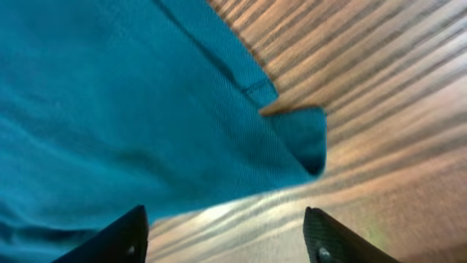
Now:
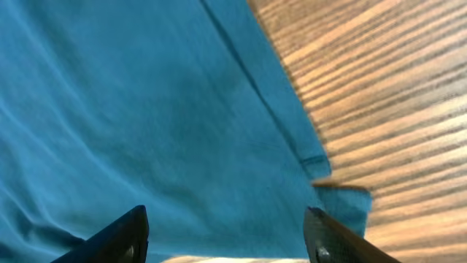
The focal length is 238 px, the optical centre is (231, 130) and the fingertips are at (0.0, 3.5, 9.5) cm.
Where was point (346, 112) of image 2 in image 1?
[276, 24]
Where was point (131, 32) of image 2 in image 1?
out of view
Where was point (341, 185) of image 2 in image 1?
[292, 108]
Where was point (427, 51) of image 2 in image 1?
out of view
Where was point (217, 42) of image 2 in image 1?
out of view
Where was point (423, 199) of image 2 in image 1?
[377, 102]
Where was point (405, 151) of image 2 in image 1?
[347, 53]
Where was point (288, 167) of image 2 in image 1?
[231, 100]
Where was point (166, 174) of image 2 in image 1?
[113, 141]
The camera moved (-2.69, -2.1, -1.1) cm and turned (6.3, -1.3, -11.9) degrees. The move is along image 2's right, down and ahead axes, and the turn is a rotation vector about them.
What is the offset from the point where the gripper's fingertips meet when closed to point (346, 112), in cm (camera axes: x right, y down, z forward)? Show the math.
In image 1: (276, 24)
Lens distortion: small
Without the rotation = (276, 24) rotated by (-6.3, 1.3, 11.9) degrees = (297, 65)
Parallax in x = 297 - 346 = -49 px
Pixels from centre = 297 - 231 = 66 px
Depth = (focal length × move right - pixels from centre × move ahead) / parallax = (238 × (-2.69) - 66 × (-1.1)) / (-49) = (-640.22 - (-72.6)) / (-49) = -567.62 / (-49) = 11.6 cm
Right of the camera = (x - centre x) × depth / focal length = (346 - 231) × 11.6 / 238 = 5.6 cm
Down from the camera = (y - centre y) × depth / focal length = (112 - 130) × 11.6 / 238 = -0.9 cm
Offset = (right, down, depth) - fingertips = (5.6, -0.9, 11.6) - (0.0, 3.5, 9.5) = (5.6, -4.4, 2.1) cm
Between the fingers? no
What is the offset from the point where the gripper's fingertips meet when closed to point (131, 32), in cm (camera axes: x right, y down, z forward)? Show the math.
In image 1: out of view, so can't triangulate
Depth by eye ≈ 13.7 cm
Right of the camera = (x - centre x) × depth / focal length = (131 - 231) × 13.7 / 238 = -5.8 cm
Down from the camera = (y - centre y) × depth / focal length = (32 - 130) × 13.7 / 238 = -5.6 cm
Offset = (right, down, depth) - fingertips = (-5.8, -5.6, 13.7) - (0.0, 3.5, 9.5) = (-5.8, -9.1, 4.2) cm
Between the fingers? no
